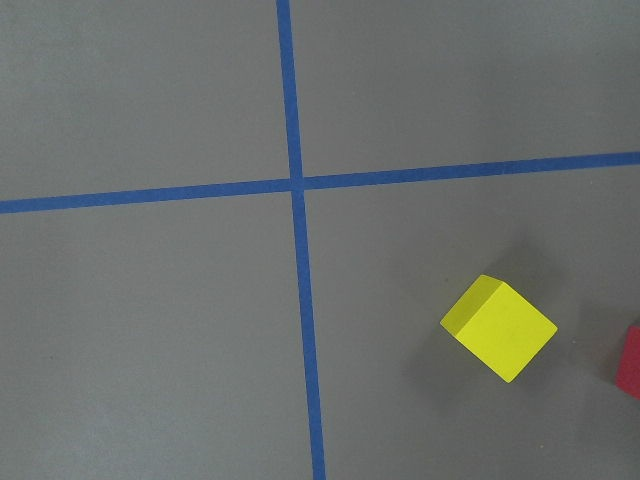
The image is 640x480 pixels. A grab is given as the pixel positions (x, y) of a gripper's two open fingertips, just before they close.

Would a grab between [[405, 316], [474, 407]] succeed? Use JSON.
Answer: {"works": false, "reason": "misses"}

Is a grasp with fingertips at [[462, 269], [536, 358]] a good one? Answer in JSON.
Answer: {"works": true}

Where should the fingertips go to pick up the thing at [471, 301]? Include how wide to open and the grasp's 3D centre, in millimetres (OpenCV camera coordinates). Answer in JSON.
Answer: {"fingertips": [[464, 356], [518, 290]], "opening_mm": 63, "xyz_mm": [127, 60, 344]}

